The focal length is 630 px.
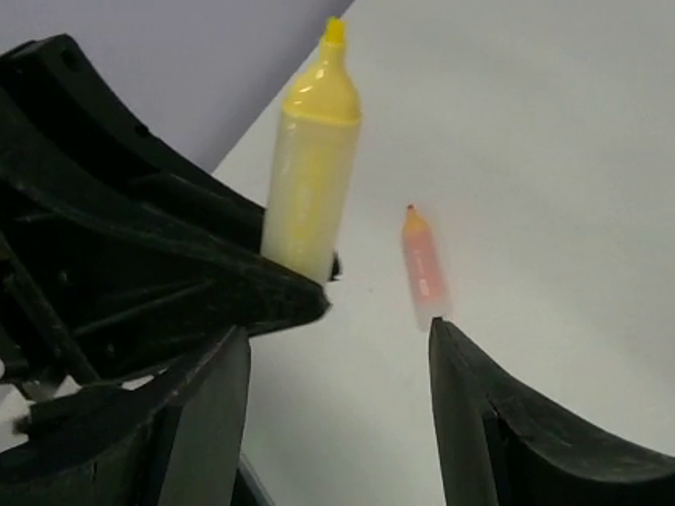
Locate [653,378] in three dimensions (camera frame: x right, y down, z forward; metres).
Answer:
(0.177, 0.070, 0.343)

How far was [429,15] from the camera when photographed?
1.889ft

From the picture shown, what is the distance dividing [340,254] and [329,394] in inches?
4.54

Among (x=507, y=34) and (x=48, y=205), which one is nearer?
(x=48, y=205)

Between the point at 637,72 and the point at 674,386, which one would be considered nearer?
the point at 674,386

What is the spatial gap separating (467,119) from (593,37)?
0.110m

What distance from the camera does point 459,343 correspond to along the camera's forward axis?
0.125 m

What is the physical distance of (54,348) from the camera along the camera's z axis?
0.653 ft

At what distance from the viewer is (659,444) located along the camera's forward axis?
1.076 feet

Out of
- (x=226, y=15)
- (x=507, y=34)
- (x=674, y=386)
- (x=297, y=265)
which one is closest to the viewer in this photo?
(x=297, y=265)

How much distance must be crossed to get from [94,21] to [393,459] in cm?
44.9

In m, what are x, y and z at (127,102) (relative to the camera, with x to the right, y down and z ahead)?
(-0.202, -0.146, 0.614)

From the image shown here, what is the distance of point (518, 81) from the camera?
19.11 inches

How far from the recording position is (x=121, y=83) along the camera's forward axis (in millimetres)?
601

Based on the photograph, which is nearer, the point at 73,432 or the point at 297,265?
the point at 73,432

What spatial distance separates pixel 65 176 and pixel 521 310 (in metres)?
0.303

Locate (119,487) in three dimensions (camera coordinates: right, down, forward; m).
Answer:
(-0.024, 0.026, 0.071)

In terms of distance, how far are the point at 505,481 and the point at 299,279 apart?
0.136 meters

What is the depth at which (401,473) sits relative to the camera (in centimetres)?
40.5

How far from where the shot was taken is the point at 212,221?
210mm

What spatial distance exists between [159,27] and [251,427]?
37.5cm

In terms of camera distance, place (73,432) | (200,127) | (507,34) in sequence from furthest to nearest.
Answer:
(200,127) → (507,34) → (73,432)

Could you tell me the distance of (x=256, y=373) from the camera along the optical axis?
0.511 m
